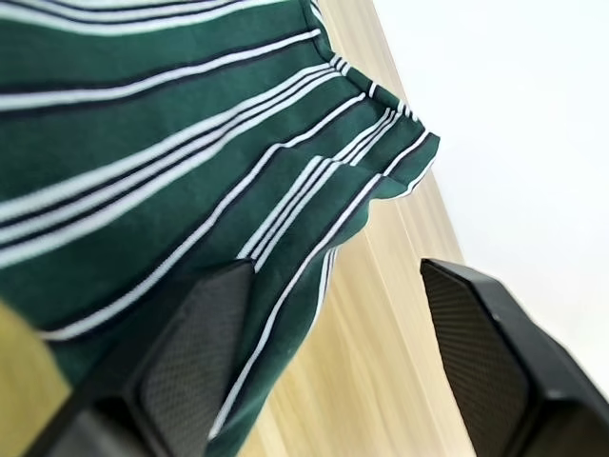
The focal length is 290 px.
Assess if pixel x=114, y=319 is at a larger distance from the camera than pixel x=270, y=249. Return JSON.

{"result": false}

How far back from the lens is pixel x=30, y=304 in centimeters? Roughly is fine. Return JSON.

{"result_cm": 8}

Estimate the camera's range to pixel x=206, y=244. In centimeters, please. Roughly is fine. Return JSON.

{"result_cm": 10}

How far off is pixel x=41, y=15 from whoever took this picture in centimeters? Roughly is fine. Return JSON.

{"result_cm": 9}

Distance from camera to pixel x=103, y=342: does it exceed 5 cm? Return JSON.

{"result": true}

what is distance of pixel x=239, y=89 to the camera
In centimeters, please. Roughly is fine. Return JSON.

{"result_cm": 13}

